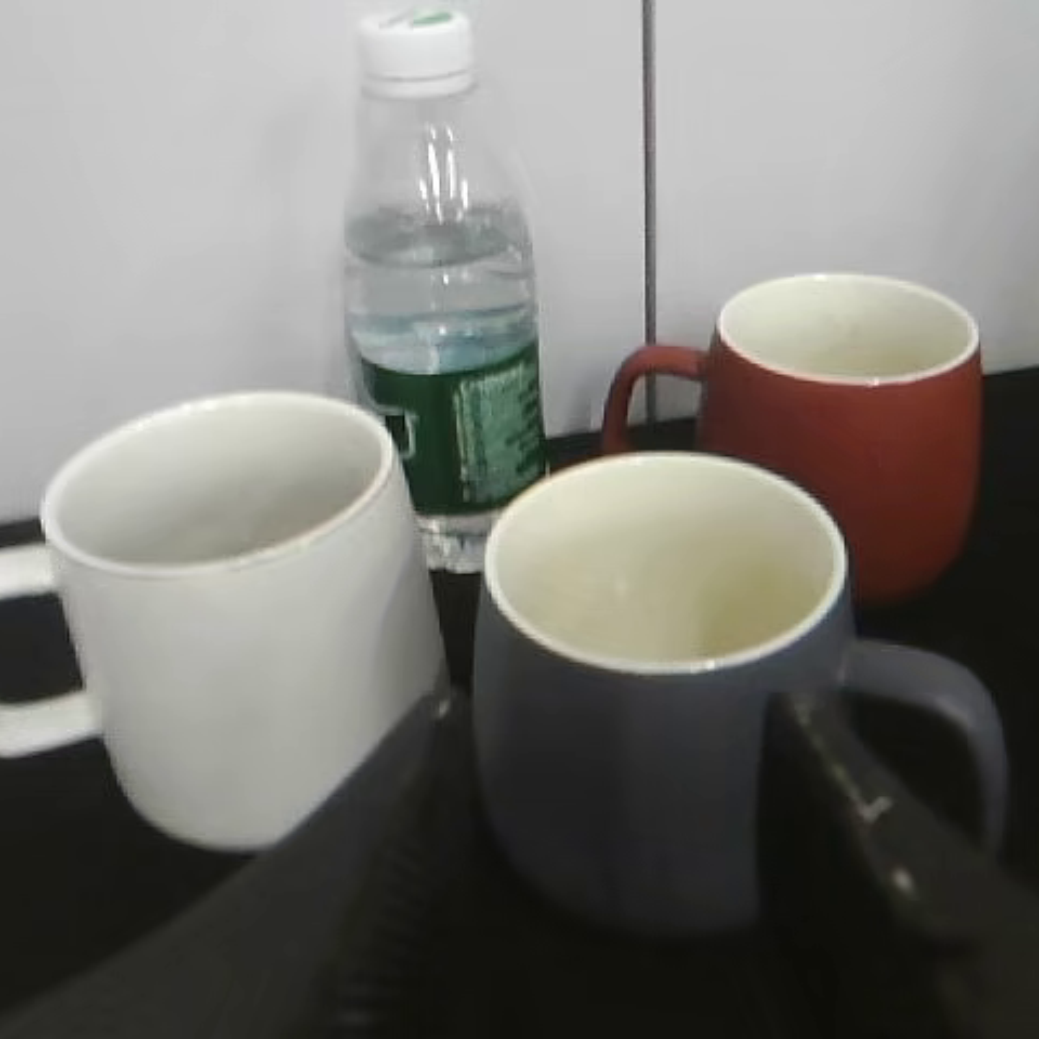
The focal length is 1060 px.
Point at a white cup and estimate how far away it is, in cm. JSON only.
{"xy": [239, 607], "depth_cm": 22.6}
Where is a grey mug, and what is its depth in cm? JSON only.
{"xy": [654, 669], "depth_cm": 19.5}
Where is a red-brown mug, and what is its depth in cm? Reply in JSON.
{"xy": [847, 412], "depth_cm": 29.1}
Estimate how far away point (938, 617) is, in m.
0.323
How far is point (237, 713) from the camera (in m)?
0.240
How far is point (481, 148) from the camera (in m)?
0.305
